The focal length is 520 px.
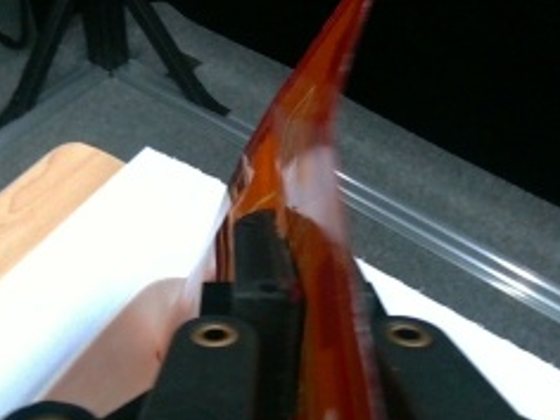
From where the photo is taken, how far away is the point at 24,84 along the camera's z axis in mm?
1219

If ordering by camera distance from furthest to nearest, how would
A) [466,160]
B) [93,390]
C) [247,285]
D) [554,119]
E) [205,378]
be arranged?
[466,160] > [554,119] > [93,390] > [247,285] > [205,378]

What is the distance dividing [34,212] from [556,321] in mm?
1097

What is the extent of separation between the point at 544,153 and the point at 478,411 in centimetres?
120.9

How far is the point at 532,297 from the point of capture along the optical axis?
114.6 centimetres

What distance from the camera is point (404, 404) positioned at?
0.062 metres

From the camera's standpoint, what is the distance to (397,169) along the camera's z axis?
1329 mm

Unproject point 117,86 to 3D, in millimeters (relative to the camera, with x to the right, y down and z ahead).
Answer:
(-444, -335, 1384)

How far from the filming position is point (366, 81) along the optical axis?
125.9 centimetres

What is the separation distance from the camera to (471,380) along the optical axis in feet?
0.215

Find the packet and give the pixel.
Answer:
(312, 131)

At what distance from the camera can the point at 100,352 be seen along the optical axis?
10.93 inches

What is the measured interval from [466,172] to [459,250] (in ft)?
0.843

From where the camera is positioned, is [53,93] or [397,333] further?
[53,93]

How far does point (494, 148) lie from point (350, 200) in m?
0.333

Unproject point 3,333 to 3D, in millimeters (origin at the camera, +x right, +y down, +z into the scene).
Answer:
(-165, 73, 289)

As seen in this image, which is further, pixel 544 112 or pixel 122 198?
pixel 544 112

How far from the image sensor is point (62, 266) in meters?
0.324
